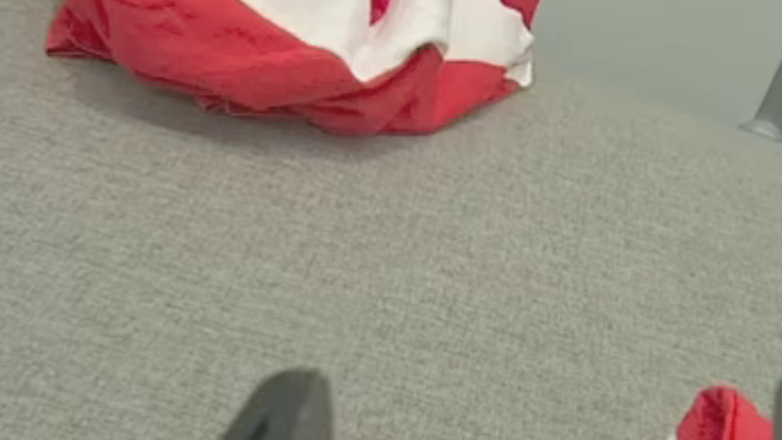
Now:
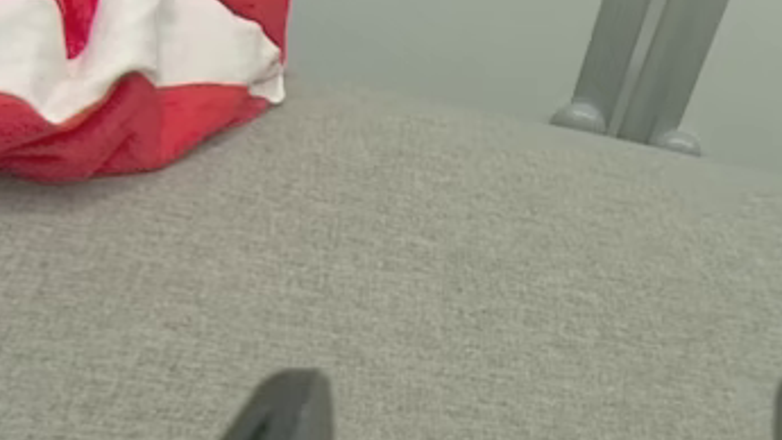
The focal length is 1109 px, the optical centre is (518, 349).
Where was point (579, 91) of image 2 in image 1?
[763, 107]
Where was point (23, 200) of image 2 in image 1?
[317, 147]
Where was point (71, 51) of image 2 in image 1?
[373, 18]
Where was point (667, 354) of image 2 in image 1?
out of view
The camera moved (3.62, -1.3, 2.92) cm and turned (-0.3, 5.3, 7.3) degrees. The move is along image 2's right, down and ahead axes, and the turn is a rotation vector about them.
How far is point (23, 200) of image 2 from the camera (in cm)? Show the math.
Same point in image 1: (317, 147)
Lens distortion: small
With the camera's turn undone = (317, 147) rotated by (0.3, -5.3, -7.3) degrees = (184, 171)
Shift in x = 184 − 23 = 161 px
Pixels from centre = 184 − 518 = -334 px
Depth = (focal length × move right − pixels from centre × move ahead) ÷ shift = (1109 × 3.62 − (-334) × 2.92) ÷ 161 = (4014.58 − (-975.28)) ÷ 161 = 4989.86 ÷ 161 = 31.0 cm
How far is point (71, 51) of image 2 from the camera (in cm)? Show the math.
Same point in image 1: (373, 18)
Lens distortion: small
With the camera's turn undone = (373, 18) rotated by (0.3, -5.3, -7.3) degrees = (225, 34)
Shift in x = 225 − 71 = 154 px
Pixels from centre = 225 − 518 = -293 px
Depth = (focal length × move right − pixels from centre × move ahead) ÷ shift = (1109 × 3.62 − (-293) × 2.92) ÷ 154 = (4014.58 − (-855.56)) ÷ 154 = 4870.14 ÷ 154 = 31.6 cm
